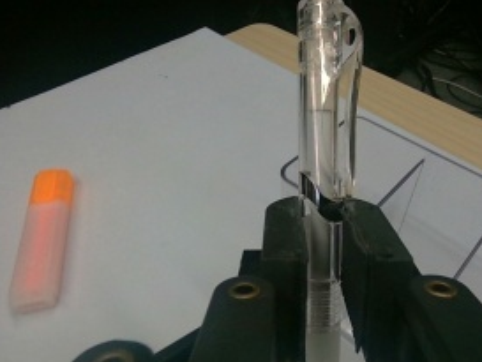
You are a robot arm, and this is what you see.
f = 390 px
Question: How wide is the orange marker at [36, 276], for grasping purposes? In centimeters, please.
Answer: 2.8 centimeters

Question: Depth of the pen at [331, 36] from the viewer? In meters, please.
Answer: 0.084 meters

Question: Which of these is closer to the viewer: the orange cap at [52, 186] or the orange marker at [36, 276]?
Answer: the orange marker

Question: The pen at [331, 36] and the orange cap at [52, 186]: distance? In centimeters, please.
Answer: 27.3 centimeters

